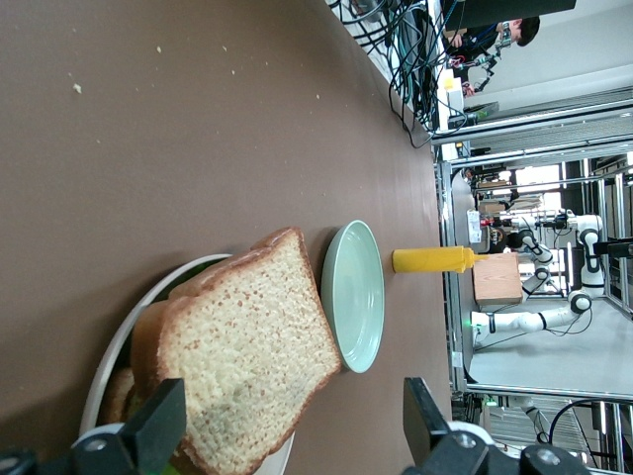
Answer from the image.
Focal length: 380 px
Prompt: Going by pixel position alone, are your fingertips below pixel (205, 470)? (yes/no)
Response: No.

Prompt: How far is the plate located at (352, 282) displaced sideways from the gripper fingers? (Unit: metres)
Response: 0.056 metres right, more or less.

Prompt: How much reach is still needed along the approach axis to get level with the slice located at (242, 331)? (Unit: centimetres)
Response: 5.1 centimetres.

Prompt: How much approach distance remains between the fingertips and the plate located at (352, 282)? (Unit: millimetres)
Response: Still 379 millimetres.

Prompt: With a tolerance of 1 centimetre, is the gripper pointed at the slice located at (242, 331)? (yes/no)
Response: No.

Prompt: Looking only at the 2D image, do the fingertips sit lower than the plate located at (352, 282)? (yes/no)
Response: Yes.

